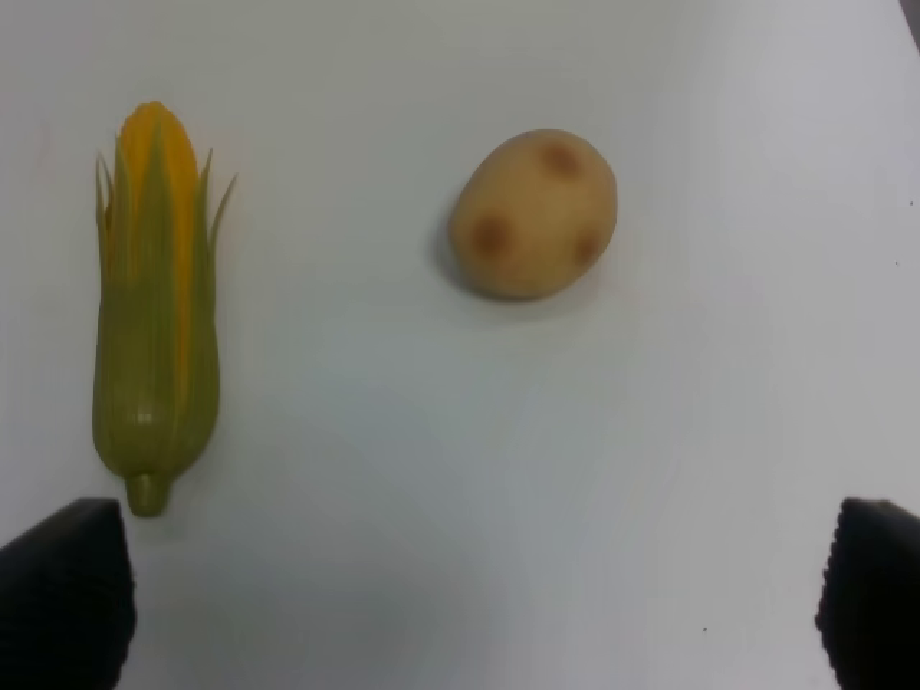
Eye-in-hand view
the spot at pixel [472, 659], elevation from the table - 0.0 centimeters
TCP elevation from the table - 22.6 centimeters
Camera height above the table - 34.8 centimeters
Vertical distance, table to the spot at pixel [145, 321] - 4.4 centimeters
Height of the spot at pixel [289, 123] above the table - 0.0 centimeters
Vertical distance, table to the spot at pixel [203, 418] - 2.3 centimeters
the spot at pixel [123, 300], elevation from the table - 4.4 centimeters
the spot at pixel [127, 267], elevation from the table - 4.3 centimeters
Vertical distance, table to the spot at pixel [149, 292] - 4.3 centimeters
